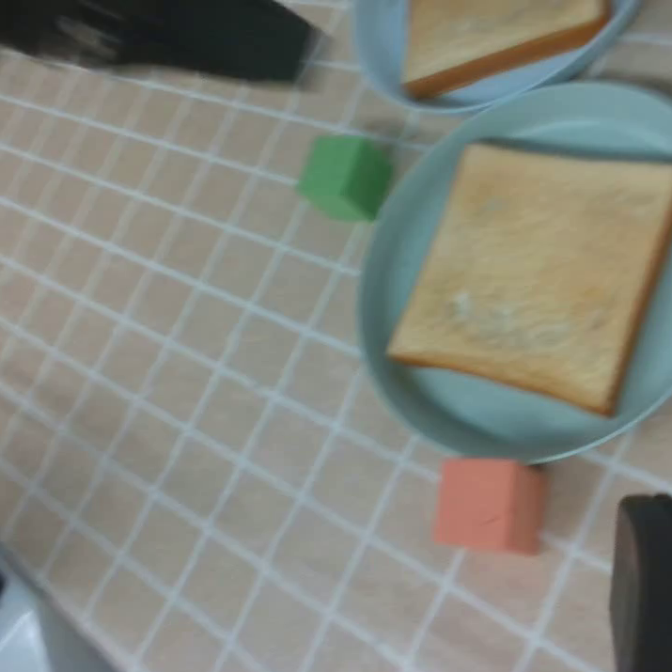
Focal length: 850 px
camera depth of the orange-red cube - 360 millimetres
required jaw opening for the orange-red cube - 47 millimetres
